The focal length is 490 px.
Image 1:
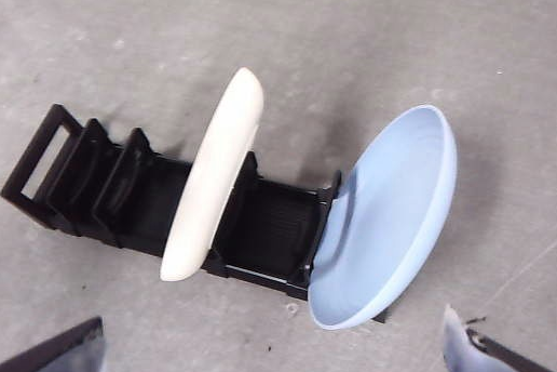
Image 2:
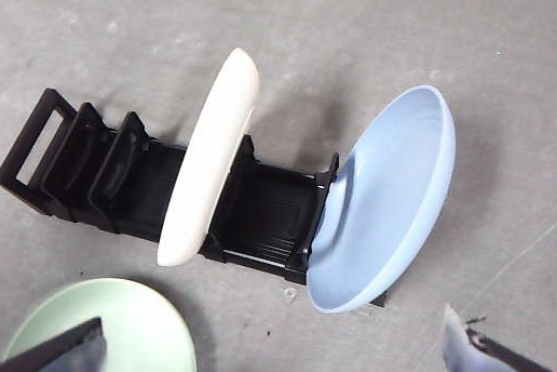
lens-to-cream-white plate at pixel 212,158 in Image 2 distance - 34.1 cm
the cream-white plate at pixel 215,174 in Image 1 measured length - 17.7 cm
